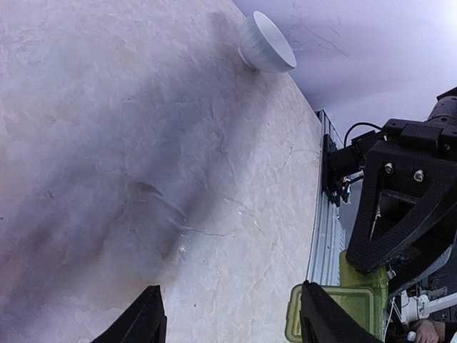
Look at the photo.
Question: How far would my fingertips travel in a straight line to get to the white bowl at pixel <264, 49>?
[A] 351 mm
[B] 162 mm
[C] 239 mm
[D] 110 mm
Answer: A

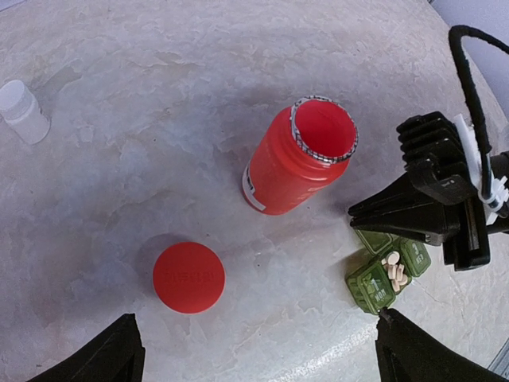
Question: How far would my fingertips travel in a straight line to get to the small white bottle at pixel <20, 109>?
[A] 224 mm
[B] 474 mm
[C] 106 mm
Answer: A

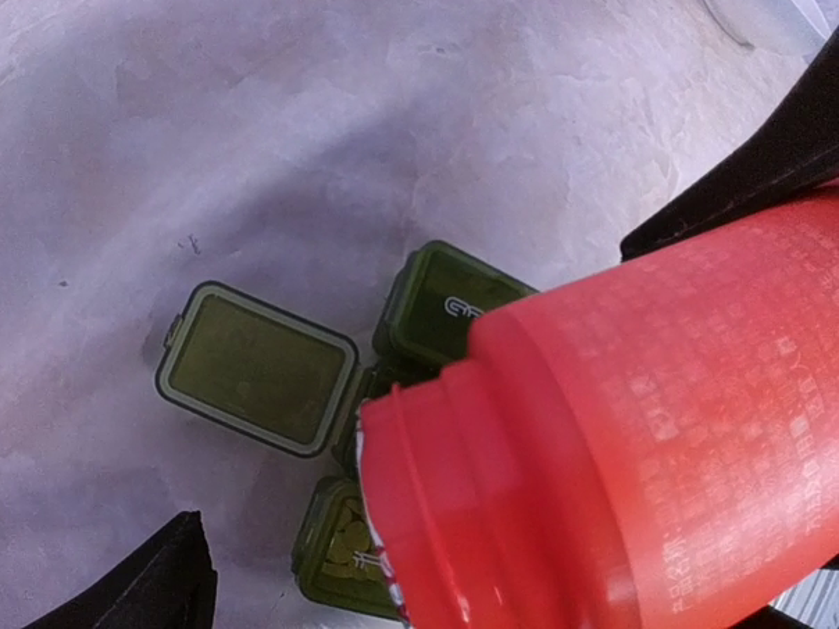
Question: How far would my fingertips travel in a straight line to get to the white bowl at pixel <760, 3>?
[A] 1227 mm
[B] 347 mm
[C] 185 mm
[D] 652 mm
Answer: B

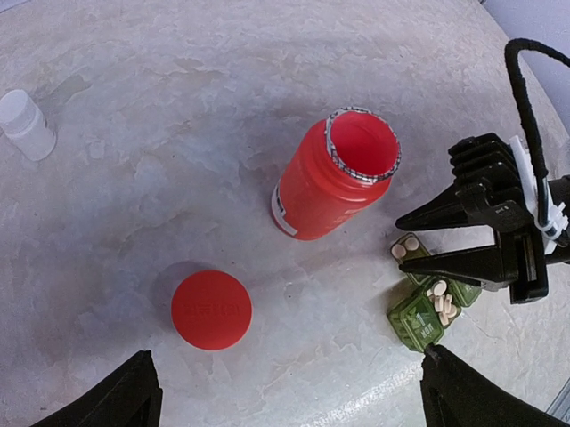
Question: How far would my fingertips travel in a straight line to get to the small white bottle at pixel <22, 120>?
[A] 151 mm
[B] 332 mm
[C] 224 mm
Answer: C

